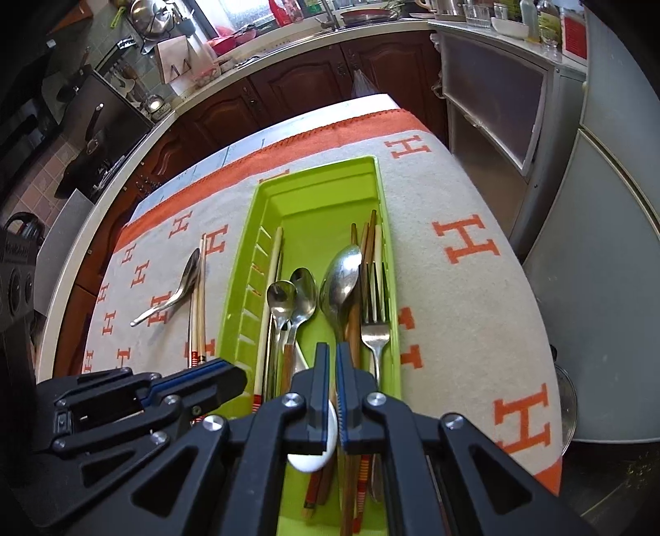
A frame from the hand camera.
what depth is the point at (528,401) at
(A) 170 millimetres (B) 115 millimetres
B
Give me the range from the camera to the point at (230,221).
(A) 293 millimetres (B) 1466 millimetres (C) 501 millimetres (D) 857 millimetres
A
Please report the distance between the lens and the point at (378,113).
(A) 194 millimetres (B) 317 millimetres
B
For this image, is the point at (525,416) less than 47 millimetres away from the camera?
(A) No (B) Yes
A
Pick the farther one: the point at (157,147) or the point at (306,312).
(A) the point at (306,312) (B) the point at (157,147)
B
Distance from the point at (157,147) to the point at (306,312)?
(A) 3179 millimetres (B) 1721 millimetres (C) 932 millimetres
C
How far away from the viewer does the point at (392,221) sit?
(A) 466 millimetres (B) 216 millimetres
B
